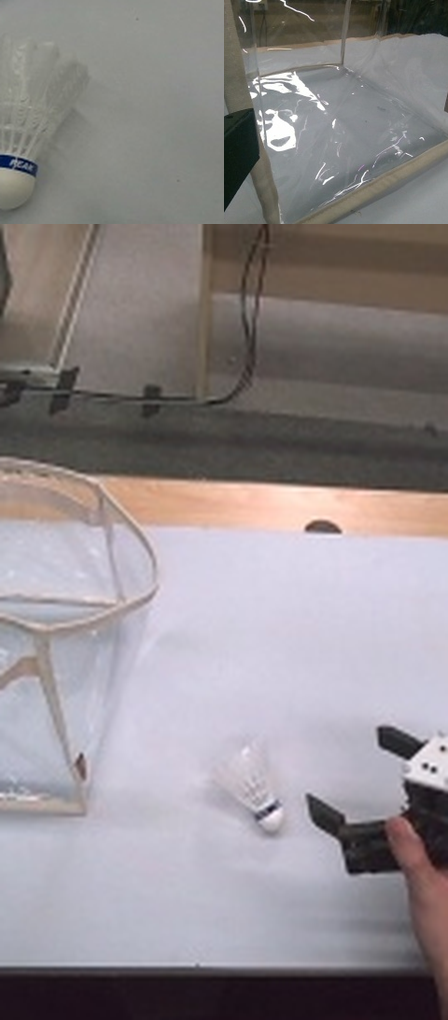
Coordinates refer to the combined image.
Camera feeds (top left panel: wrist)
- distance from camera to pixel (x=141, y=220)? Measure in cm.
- About 17.0 cm
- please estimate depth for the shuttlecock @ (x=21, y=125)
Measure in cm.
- About 16.5 cm
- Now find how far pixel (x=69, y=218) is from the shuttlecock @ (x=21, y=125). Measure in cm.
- About 5.2 cm
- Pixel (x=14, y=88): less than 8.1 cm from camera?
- No
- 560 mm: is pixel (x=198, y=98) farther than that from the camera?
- No
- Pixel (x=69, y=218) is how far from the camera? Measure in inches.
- About 6.7 in
